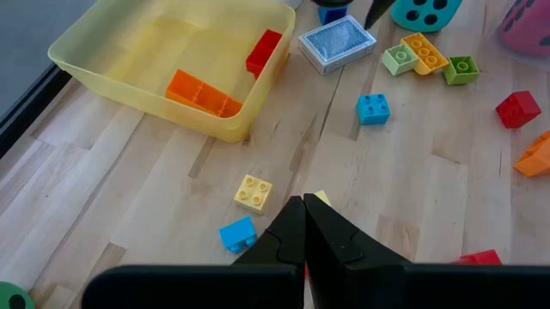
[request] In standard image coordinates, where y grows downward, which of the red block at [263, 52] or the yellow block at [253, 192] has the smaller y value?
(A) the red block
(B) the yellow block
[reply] (A)
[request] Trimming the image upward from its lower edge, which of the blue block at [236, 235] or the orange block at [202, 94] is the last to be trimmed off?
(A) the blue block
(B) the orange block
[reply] (B)
